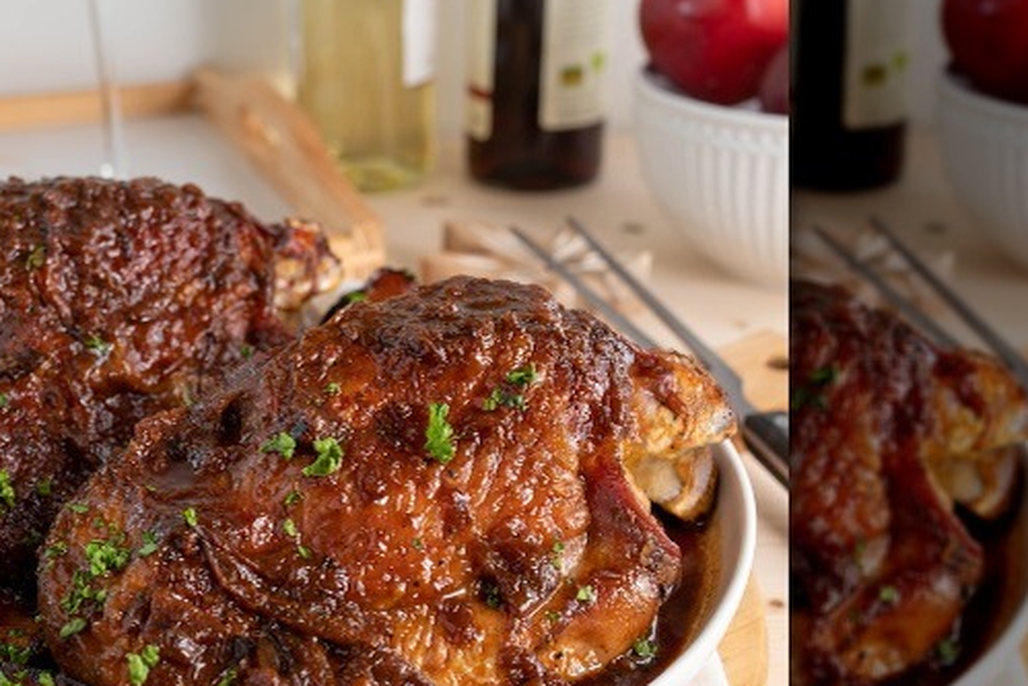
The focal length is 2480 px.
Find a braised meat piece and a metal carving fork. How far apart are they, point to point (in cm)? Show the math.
Braised meat piece: pixel (380, 538), depth ≈ 67.4 cm
Metal carving fork: pixel (748, 417), depth ≈ 92.4 cm
Offset across the image ≈ 15.1 cm
Depth offset = 92.4 - 67.4 = 25.0 cm
Total distance = √(offset across the image² + depth offset²) = √(15.1² + 25.0²) = 29.2 cm
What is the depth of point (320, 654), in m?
0.669
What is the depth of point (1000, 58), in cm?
47.9
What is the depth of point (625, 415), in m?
0.715
